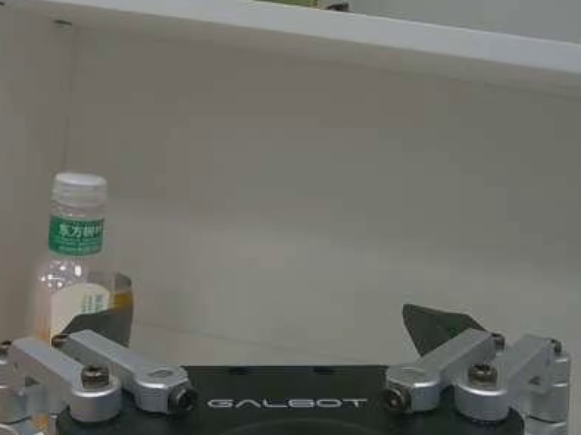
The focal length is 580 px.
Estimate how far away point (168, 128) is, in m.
0.640
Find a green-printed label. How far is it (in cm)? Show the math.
Pixel: (71, 237)
Endpoints: (48, 235), (101, 238)
Size in pixels = sqrt((101 - 48)**2 + (238 - 235)**2) = 53 px
True size ~ 3.9 cm
Depth = focal length * true size / size in pixels = 580 * 3.9 / 53 = 42.7 cm
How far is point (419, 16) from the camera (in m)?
0.597
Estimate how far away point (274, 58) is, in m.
0.617
